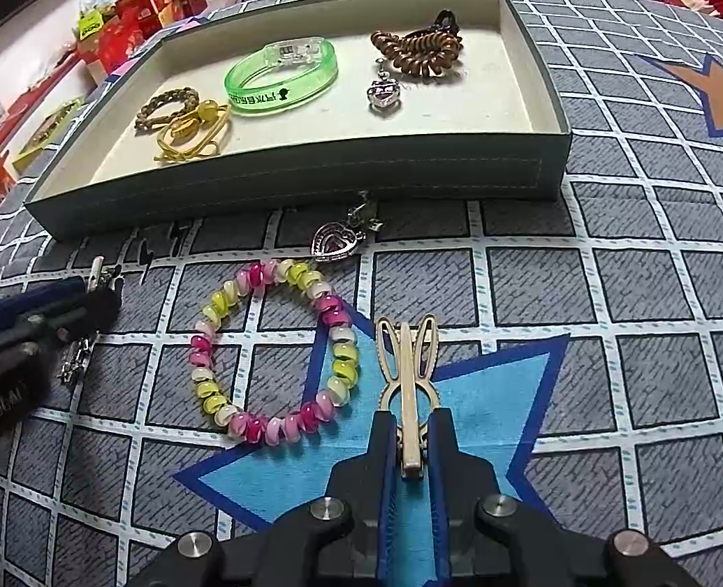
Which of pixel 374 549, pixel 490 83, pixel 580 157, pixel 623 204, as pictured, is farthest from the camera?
pixel 490 83

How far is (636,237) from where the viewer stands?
0.151m

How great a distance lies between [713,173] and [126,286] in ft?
1.003

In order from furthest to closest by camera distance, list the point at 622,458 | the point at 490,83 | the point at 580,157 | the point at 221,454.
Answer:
the point at 490,83
the point at 580,157
the point at 221,454
the point at 622,458

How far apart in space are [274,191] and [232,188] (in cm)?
1.9

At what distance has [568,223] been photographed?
0.525ft

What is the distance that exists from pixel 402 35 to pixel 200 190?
20.1cm

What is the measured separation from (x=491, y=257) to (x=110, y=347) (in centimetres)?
16.6

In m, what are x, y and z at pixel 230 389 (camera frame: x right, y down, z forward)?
(-0.048, 0.034, 0.147)

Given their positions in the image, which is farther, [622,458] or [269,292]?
[269,292]

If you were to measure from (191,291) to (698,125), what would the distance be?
0.973 ft

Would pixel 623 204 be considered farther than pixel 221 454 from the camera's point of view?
Yes

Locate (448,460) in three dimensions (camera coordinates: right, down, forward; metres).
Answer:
(0.019, 0.037, 0.090)

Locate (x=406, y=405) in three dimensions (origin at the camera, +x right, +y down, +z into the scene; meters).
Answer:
(0.014, 0.035, 0.130)

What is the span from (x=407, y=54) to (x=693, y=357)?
8.64 inches

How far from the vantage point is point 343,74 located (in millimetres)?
250

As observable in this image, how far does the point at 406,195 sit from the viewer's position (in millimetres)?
177

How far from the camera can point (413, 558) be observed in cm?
10.6

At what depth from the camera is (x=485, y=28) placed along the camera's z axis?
0.273m

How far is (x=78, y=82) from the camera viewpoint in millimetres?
1655

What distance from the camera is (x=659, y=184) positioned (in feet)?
0.543

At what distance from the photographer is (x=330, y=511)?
0.073 m
